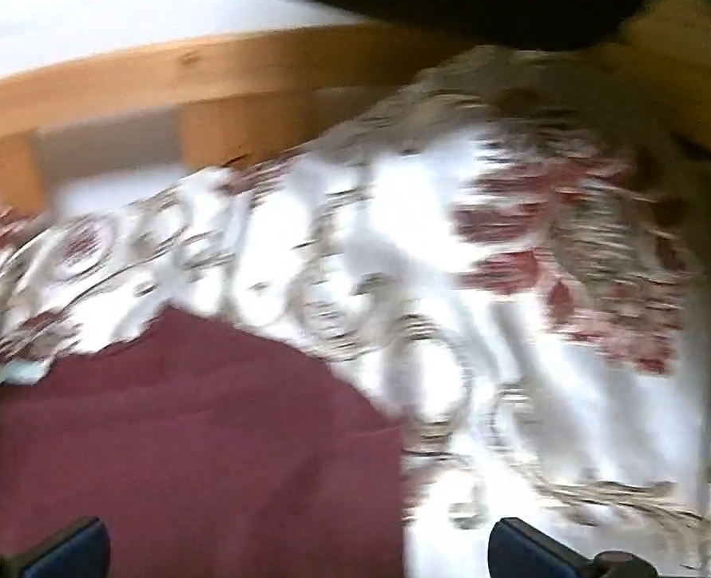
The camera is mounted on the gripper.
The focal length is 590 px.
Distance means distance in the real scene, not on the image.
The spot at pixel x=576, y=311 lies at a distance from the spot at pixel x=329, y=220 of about 16.4cm.
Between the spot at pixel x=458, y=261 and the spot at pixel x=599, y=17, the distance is 14.8cm.
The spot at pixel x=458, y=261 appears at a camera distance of 30.4cm.
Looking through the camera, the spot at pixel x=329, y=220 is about 37.5cm away.
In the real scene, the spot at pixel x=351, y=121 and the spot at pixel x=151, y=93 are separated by 17.3cm, point to point.
